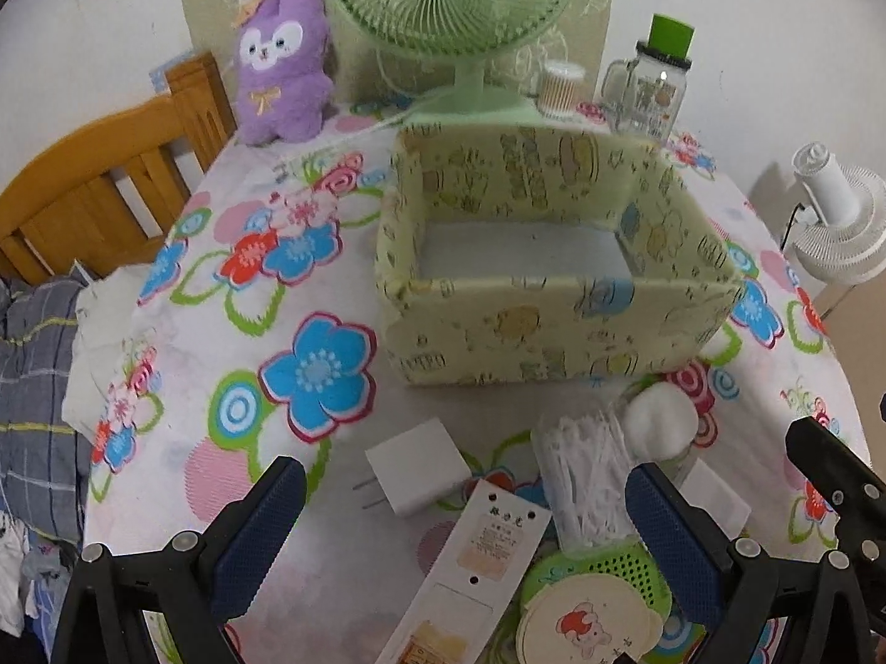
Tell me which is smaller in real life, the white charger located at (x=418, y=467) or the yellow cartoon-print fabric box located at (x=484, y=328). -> The white charger
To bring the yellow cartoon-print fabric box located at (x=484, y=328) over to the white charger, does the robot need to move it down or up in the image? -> Down
